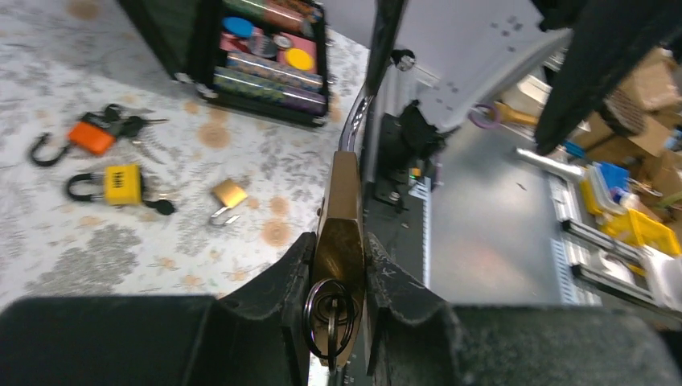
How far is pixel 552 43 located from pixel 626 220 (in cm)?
263.2

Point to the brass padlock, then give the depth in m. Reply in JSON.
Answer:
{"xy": [343, 211], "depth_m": 0.102}

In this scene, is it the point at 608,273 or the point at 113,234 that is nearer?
the point at 113,234

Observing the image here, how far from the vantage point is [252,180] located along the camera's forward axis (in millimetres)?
508

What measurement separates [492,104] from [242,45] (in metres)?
0.622

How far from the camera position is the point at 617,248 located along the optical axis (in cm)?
82.5

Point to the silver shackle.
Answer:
(355, 129)

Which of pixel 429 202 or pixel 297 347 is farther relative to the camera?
pixel 429 202

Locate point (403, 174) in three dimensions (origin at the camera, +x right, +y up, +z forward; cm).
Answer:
(11.1, 4.0, 63.1)

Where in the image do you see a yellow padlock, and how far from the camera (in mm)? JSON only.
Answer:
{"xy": [122, 182], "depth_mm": 401}

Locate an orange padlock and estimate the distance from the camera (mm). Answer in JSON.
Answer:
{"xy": [93, 137], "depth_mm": 415}

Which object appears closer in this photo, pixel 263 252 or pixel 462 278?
pixel 263 252

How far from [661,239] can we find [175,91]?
10.551 ft

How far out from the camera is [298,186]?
538 mm

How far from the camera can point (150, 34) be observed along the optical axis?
0.409 meters

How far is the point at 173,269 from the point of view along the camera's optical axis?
1.347ft

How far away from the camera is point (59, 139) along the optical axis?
0.416 metres

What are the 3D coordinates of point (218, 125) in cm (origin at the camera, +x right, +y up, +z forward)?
(-18.8, 10.7, 52.1)

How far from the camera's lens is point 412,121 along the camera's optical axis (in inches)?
21.08

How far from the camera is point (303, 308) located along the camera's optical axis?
0.105 meters

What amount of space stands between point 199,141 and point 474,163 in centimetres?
56.3
